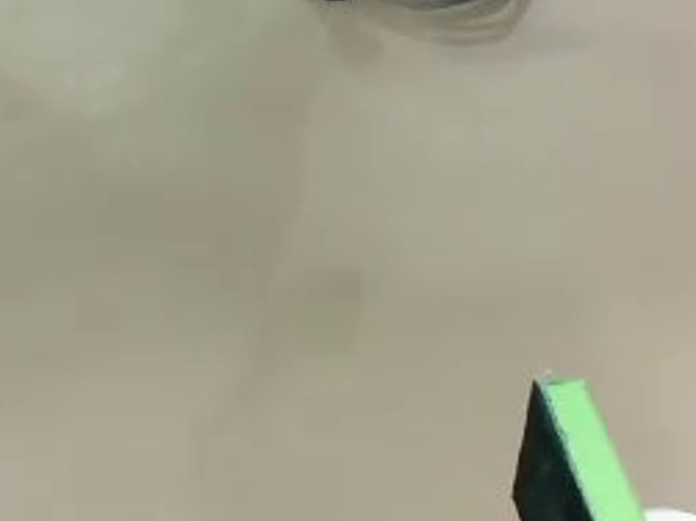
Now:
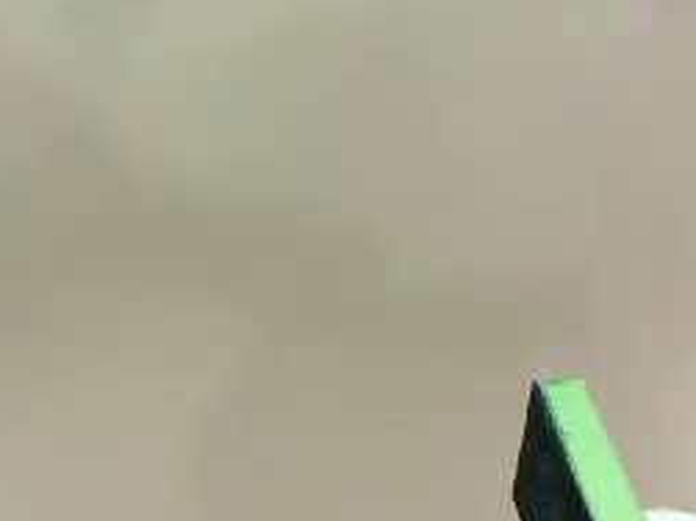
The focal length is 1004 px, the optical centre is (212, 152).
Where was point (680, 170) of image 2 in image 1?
[678, 174]
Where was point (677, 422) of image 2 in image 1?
[674, 426]
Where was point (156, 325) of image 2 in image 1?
[155, 328]
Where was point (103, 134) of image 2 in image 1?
[102, 137]
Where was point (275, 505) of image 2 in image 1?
[273, 508]
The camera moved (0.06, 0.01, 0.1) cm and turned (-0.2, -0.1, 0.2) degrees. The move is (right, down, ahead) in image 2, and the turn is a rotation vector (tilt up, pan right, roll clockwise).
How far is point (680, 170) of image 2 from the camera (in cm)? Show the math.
Same point in image 1: (678, 174)
Lens distortion: too large to triangulate
Estimated depth ~ 45.1 cm
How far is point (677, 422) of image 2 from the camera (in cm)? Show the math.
Same point in image 1: (674, 426)
Lens distortion: too large to triangulate
Estimated depth ~ 35.6 cm
